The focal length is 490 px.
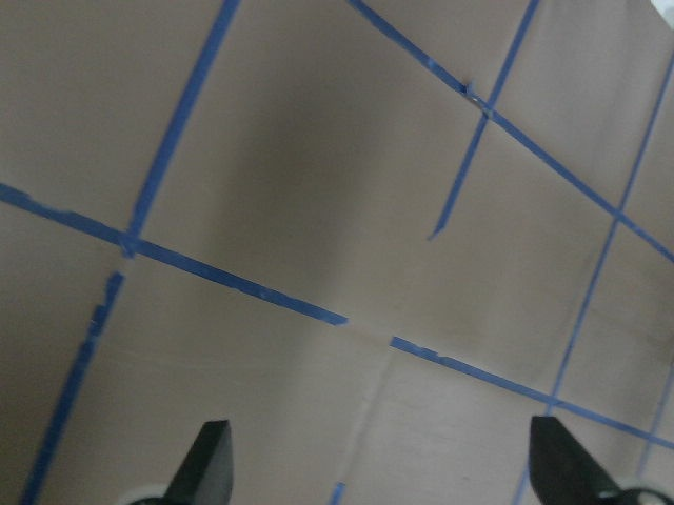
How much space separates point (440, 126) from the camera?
1.448 ft

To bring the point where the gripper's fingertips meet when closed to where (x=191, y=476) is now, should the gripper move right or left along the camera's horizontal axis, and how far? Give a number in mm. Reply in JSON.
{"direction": "left", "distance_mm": 48}

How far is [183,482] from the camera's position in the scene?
0.113 metres

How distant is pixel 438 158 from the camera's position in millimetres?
446

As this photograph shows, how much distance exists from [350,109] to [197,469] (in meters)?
0.328

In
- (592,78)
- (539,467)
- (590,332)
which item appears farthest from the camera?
(590,332)

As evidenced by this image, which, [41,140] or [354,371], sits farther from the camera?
[354,371]

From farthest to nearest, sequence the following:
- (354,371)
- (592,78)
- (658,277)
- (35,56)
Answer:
(658,277) → (592,78) → (354,371) → (35,56)

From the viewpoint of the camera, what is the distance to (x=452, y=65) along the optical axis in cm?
43.7

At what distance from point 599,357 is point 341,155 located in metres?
0.438

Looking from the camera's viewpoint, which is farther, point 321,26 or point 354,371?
point 354,371

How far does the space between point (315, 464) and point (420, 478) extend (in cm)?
12.7

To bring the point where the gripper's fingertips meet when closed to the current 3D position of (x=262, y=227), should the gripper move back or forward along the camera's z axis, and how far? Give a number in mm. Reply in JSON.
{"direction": "forward", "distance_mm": 216}

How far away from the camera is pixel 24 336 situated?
1.023 feet

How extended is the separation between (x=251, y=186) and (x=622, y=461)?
641 millimetres

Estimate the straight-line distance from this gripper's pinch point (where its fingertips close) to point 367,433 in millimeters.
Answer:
313

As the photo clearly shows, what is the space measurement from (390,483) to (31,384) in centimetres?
32.6

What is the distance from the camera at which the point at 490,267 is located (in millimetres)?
498

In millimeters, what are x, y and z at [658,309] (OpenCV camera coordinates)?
(430, 75, 657)

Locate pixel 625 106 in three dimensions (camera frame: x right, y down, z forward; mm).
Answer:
(328, -170, 560)

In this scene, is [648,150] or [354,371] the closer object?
[354,371]

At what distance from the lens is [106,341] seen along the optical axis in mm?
336

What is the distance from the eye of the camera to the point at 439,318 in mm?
476

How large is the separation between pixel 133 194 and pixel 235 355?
0.467 feet

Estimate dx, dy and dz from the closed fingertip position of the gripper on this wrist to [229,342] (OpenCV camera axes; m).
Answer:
(-0.098, 0.011, 0.217)

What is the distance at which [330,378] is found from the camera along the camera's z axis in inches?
16.77

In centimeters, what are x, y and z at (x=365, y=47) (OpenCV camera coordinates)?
(2.1, -16.7, 39.4)
